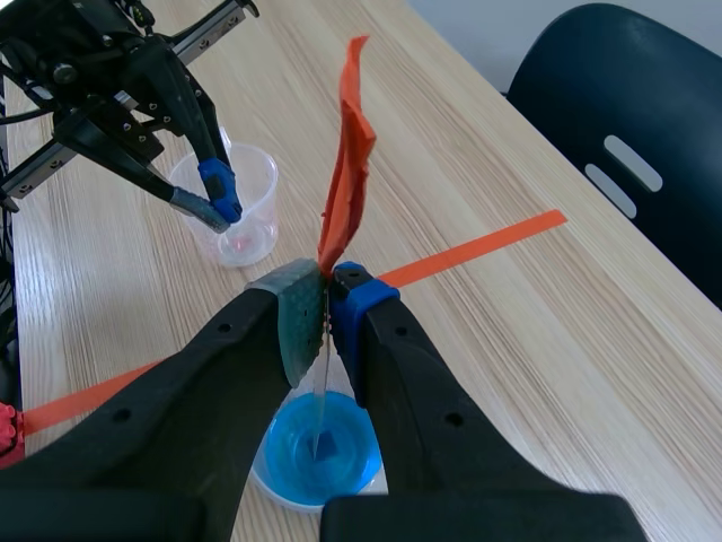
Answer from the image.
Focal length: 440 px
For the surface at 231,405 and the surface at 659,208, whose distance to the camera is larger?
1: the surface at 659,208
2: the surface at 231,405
1
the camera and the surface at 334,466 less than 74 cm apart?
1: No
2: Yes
2
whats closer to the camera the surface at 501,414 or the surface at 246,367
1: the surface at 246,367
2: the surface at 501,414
1
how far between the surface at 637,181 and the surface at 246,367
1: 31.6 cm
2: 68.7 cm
2
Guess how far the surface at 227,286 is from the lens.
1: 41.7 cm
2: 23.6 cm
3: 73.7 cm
1
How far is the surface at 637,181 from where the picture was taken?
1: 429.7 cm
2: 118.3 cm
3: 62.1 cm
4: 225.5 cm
3
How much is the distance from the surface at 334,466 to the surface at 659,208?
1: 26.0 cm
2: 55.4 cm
2
